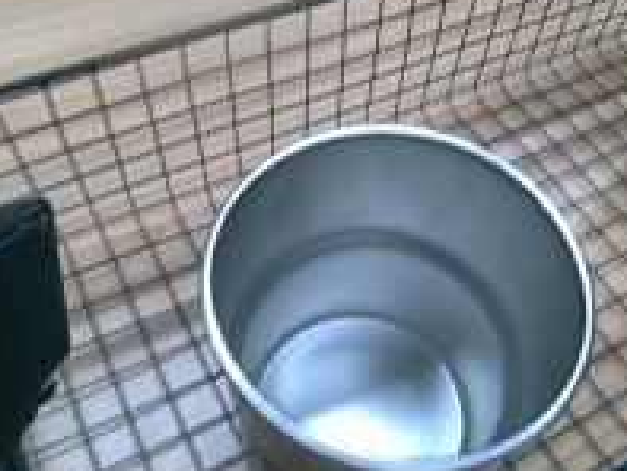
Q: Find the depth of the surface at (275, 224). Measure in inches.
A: 6.7
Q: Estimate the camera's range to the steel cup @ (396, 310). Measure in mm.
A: 214
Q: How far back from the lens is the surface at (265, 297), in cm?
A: 19.0
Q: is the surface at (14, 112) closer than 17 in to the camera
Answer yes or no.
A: yes
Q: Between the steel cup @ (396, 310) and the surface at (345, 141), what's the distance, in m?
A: 0.072
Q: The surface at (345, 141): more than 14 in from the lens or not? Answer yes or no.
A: no
